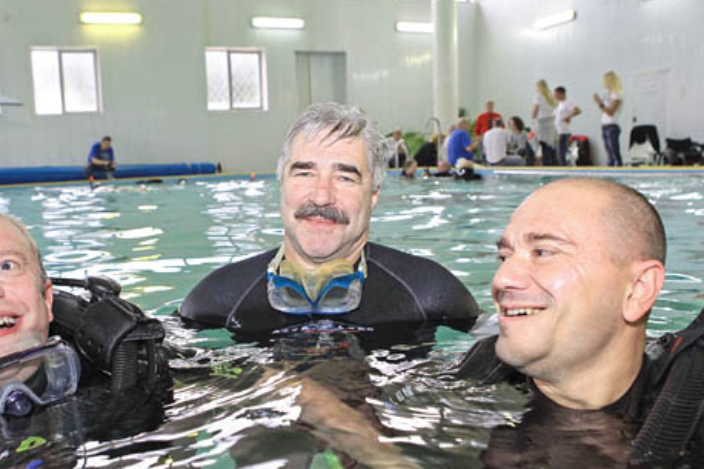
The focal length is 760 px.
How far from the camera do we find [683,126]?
17896 millimetres

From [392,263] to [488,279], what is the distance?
1.99m

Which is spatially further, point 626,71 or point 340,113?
point 626,71

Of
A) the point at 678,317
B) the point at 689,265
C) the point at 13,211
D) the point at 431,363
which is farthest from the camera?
the point at 13,211

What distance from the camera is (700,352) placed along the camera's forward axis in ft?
6.32

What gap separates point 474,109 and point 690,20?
841 cm

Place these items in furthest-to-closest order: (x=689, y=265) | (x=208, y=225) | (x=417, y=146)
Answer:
(x=417, y=146), (x=208, y=225), (x=689, y=265)

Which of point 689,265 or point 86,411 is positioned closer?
point 86,411

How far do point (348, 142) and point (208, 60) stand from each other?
761 inches

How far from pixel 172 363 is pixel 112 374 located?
58cm

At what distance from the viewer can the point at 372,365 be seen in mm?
2903

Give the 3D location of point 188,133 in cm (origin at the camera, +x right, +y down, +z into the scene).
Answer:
(-457, -283, 2108)

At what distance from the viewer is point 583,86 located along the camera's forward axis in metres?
20.6

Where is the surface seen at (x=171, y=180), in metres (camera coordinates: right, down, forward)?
(-4.39, -1.31, 18.27)

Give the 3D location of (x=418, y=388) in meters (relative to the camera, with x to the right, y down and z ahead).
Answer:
(0.23, 0.53, 2.61)

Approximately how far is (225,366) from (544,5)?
2067 cm

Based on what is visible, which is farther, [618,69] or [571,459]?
[618,69]

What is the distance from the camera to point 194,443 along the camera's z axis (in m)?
2.16

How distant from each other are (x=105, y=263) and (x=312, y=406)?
438 centimetres

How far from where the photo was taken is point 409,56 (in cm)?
2372

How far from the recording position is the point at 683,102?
17.8 m

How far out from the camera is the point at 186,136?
830 inches

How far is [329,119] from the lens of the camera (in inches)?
127
